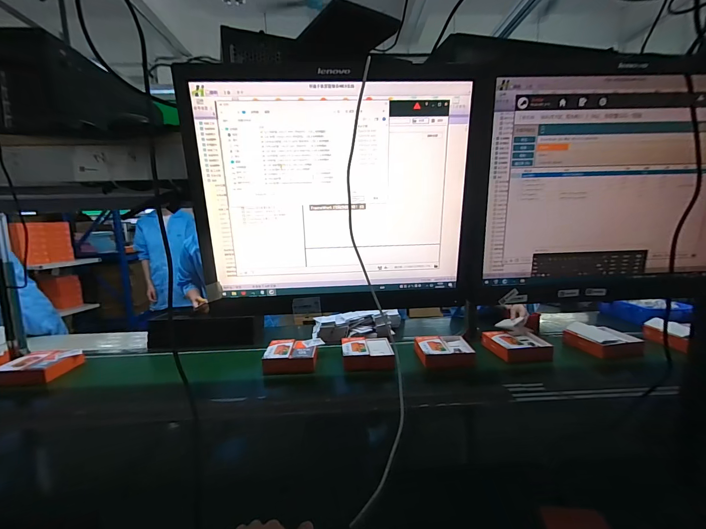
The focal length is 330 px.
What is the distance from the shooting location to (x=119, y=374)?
1434 millimetres

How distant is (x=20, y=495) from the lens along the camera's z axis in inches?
64.59

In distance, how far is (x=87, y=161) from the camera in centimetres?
45.3

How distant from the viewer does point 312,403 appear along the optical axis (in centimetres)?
127.1

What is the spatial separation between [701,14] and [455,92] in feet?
1.34

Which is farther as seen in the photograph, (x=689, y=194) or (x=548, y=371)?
(x=548, y=371)

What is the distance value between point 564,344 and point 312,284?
1.31 meters

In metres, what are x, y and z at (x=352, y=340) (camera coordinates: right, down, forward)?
(-0.003, 0.317, 1.363)

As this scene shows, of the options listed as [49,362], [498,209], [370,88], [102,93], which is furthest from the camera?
[49,362]

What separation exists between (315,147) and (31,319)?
2067 mm

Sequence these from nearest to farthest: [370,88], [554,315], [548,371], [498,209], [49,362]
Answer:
[370,88] < [498,209] < [548,371] < [49,362] < [554,315]

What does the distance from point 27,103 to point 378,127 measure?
598mm

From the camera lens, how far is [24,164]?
0.45 m

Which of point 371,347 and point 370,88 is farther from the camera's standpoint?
point 371,347

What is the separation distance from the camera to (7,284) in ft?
4.53

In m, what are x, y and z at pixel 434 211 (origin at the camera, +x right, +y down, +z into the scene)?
(0.111, -0.073, 0.449)

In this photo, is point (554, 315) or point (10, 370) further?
point (554, 315)

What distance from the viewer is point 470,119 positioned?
1.369 feet

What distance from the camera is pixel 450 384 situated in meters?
1.21

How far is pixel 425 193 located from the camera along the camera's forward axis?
1.453 ft

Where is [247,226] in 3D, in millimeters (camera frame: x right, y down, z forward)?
(-141, -51, 434)

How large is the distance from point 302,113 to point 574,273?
17.40 inches

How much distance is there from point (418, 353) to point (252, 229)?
992mm
